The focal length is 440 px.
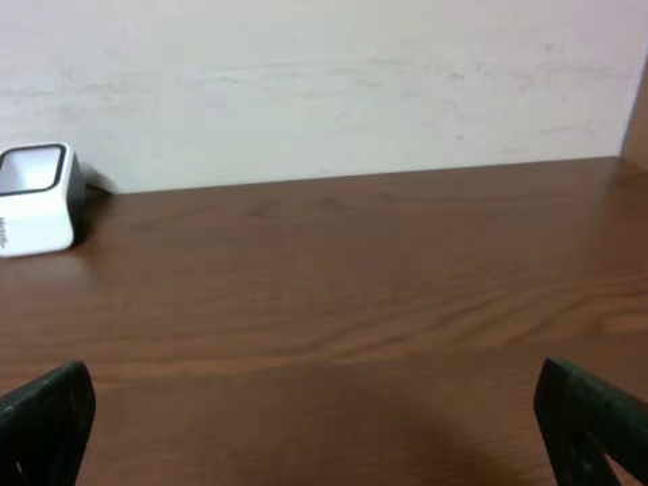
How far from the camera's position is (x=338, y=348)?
0.332 meters

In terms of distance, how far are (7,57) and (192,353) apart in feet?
1.403

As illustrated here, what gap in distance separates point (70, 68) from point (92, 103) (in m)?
0.044

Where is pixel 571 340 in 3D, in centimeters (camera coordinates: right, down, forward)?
(18.6, 7.3, 33.3)

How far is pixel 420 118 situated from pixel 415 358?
0.372 metres

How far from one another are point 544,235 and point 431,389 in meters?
0.256

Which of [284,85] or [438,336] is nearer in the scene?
[438,336]

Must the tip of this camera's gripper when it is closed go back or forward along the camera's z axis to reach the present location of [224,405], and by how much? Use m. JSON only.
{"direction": "forward", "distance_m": 0.193}

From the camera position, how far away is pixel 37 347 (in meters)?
0.337

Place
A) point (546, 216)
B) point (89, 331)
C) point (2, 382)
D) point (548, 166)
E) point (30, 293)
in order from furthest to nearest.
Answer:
point (548, 166)
point (546, 216)
point (30, 293)
point (89, 331)
point (2, 382)

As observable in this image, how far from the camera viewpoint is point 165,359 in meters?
0.325

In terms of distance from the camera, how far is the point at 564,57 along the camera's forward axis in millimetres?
573

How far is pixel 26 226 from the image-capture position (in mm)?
433

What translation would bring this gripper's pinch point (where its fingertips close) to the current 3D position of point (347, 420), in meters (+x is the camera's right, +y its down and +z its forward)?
(0.018, 0.078, 0.183)

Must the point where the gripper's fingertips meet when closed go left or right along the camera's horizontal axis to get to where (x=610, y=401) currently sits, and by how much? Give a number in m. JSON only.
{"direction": "right", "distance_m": 0.052}

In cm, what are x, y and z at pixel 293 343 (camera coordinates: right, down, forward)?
(-2.4, 7.7, 33.7)

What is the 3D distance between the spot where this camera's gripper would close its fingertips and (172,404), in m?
0.230

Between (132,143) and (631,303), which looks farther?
(132,143)

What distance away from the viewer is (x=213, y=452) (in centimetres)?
25.9

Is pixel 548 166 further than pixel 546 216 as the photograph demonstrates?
Yes

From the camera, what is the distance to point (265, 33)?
1.674ft

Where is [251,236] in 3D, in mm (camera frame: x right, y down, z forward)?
(-79, -7, 478)

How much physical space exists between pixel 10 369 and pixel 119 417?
11.0 centimetres

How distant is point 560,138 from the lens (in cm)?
63.1

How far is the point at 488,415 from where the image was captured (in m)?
0.279

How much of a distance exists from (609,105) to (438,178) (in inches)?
10.39

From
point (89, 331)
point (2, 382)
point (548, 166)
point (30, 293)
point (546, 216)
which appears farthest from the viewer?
point (548, 166)
